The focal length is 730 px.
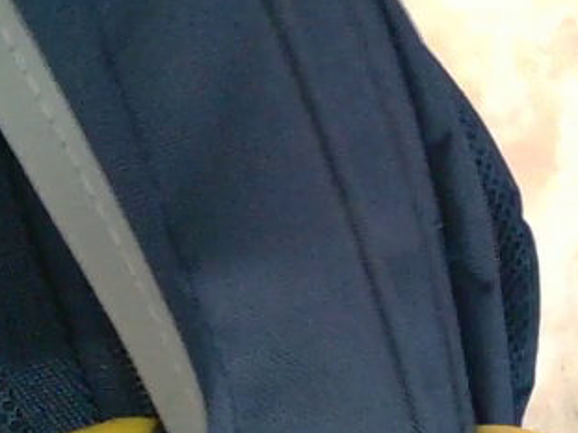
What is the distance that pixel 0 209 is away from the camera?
0.490 feet

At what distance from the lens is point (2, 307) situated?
150 mm

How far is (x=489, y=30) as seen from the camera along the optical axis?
314 millimetres

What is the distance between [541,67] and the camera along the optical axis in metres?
0.33

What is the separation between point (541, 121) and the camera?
0.33 meters

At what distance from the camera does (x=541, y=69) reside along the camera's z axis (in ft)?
1.09

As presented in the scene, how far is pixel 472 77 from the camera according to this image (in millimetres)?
308
